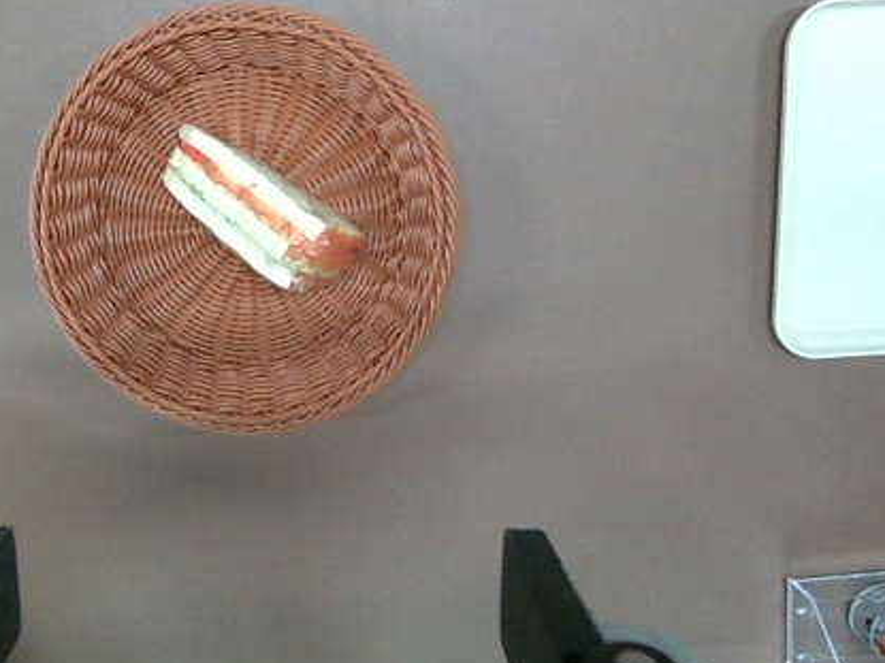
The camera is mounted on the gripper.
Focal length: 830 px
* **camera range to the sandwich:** 51 cm
